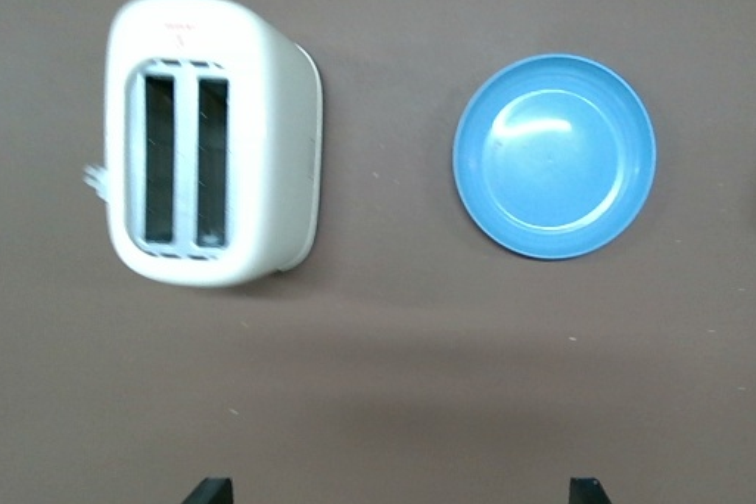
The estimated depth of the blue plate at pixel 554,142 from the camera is 57.2 centimeters.
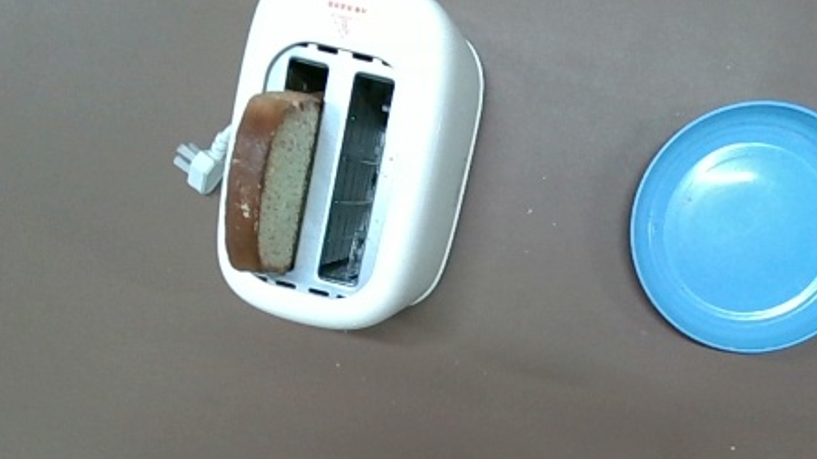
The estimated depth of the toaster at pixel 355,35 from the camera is 41.7 centimeters.
